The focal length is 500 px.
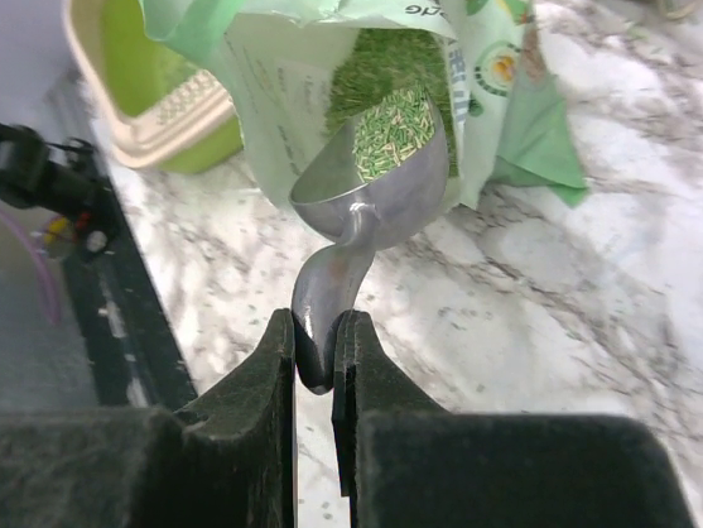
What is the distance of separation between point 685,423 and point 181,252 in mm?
497

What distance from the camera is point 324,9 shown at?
0.804 feet

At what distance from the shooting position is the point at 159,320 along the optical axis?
1.833 feet

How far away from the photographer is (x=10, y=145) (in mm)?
568

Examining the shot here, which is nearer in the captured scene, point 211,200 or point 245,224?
point 245,224

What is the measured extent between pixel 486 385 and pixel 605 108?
234 millimetres

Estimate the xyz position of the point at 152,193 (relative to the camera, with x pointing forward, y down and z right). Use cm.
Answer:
(62.9, -9.0, -25.5)

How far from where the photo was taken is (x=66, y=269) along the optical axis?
0.673 m

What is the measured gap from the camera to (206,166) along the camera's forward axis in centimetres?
56.9

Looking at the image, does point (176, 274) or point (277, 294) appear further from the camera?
point (176, 274)

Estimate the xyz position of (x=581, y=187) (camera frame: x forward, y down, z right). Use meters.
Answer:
(0.371, -0.057, 0.172)

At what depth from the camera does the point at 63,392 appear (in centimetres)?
60.3

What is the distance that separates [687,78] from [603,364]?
21.9cm

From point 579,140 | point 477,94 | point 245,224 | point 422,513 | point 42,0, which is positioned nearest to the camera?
point 422,513

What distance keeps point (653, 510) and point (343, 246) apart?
143 mm

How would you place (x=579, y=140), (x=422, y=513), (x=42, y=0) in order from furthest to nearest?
(x=42, y=0) → (x=579, y=140) → (x=422, y=513)

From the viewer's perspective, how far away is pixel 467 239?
411 millimetres

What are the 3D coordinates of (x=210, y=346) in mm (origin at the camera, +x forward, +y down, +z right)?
(513, 85, -146)

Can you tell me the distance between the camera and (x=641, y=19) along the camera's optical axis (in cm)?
39.0

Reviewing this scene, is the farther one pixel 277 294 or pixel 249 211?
pixel 249 211

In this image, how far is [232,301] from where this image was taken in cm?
51.4

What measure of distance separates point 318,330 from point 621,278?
290mm

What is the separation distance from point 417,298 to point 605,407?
6.22 inches
